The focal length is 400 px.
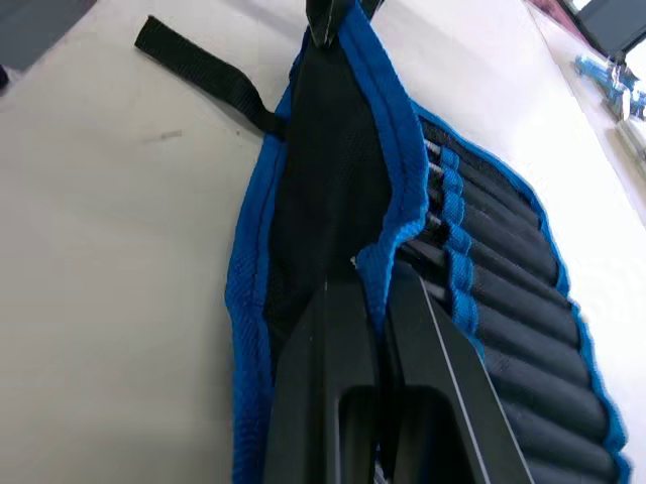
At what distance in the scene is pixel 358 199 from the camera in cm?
11.2

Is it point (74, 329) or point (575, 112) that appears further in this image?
point (575, 112)

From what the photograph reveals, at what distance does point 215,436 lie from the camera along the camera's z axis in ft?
0.296

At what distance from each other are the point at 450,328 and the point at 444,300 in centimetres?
7.2

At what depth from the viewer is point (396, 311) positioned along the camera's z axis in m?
0.069

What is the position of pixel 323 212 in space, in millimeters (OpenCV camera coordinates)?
(0, -8, 120)

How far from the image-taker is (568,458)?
0.428 feet

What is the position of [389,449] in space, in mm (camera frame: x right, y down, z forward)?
(11, 34, 64)

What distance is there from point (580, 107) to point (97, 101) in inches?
18.03

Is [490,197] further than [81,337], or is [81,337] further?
[490,197]

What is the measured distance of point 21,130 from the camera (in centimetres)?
10.6

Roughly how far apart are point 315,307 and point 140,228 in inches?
2.45

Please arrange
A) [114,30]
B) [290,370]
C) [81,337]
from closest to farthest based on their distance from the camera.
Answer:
1. [290,370]
2. [81,337]
3. [114,30]

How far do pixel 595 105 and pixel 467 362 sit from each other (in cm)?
50.8

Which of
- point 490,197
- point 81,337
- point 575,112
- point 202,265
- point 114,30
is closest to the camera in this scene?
point 81,337

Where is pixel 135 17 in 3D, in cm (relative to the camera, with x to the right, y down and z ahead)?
(-7.2, -8.5, 14.9)

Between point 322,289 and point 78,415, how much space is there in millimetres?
57

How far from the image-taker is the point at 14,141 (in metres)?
0.103

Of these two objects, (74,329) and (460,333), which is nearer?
(460,333)

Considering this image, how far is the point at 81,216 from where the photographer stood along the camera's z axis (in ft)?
0.335

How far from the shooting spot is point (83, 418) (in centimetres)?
8.1

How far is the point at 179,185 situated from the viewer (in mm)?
121

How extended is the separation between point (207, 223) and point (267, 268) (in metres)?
0.023
